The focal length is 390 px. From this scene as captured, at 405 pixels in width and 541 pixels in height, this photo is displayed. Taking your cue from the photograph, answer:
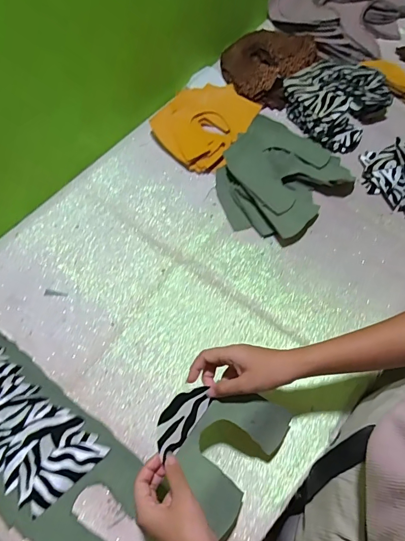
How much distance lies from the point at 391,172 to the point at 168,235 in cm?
38.7

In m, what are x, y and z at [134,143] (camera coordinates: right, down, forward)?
(-0.115, -0.222, 0.759)

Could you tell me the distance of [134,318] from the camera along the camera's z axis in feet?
1.981

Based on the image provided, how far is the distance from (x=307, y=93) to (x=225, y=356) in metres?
0.523

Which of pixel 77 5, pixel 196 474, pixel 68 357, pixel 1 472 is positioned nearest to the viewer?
pixel 196 474

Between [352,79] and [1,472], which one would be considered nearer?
[1,472]

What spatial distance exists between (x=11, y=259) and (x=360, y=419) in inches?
22.90

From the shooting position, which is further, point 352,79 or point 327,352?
point 352,79

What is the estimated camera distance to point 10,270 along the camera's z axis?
666mm

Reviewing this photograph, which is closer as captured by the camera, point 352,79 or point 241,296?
point 241,296

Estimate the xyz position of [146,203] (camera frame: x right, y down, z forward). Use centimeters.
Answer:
(-8.9, -10.8, 70.2)

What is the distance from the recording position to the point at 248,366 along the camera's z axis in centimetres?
41.8

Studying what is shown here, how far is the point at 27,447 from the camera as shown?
509 mm

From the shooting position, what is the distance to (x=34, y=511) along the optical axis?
46.7cm

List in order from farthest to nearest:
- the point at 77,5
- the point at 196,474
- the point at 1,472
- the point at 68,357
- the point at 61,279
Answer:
the point at 77,5 → the point at 61,279 → the point at 68,357 → the point at 1,472 → the point at 196,474

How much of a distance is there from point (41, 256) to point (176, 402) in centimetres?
36.7

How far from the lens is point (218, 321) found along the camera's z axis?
0.582m

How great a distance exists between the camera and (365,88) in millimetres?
694

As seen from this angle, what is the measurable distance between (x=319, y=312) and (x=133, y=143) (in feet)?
1.491

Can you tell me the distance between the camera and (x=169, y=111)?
750 mm

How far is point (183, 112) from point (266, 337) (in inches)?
17.62

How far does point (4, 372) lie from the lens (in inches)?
22.36

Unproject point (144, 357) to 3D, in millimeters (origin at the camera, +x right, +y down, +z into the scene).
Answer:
(-81, 132, 570)
